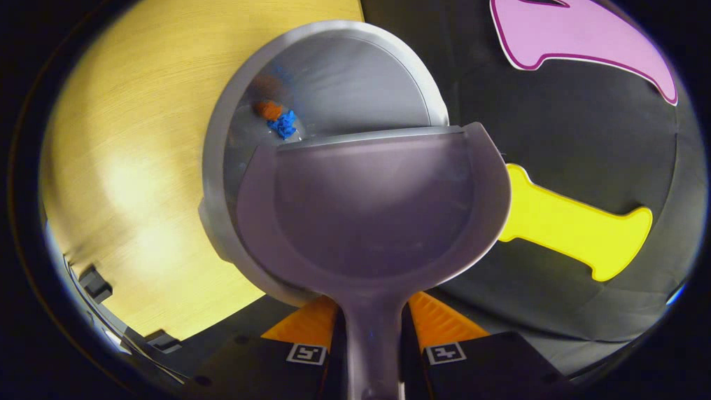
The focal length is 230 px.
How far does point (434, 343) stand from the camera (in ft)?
0.24

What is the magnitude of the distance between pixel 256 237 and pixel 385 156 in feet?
0.39

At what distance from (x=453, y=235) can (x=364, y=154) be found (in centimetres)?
9.9

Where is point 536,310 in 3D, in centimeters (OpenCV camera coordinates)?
(35.0, 25.9, 28.1)

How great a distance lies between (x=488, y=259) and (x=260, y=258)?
39.6 cm

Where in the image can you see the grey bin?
(344, 73)

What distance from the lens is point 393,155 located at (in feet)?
0.56

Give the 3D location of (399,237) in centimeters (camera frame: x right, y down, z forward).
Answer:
(3.2, 3.2, 16.3)

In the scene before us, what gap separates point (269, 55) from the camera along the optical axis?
9.3 cm

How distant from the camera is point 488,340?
0.06m

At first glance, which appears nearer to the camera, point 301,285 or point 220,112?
point 220,112

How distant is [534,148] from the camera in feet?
0.73

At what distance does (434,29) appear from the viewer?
9.60 inches

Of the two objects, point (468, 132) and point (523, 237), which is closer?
point (468, 132)

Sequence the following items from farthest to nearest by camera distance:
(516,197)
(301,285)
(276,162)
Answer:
1. (516,197)
2. (276,162)
3. (301,285)

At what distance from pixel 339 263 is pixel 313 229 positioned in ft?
0.12

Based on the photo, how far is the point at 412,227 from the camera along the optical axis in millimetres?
163

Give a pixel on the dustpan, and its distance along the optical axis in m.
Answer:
(372, 213), 0.170 m

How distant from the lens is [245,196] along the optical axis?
152 mm
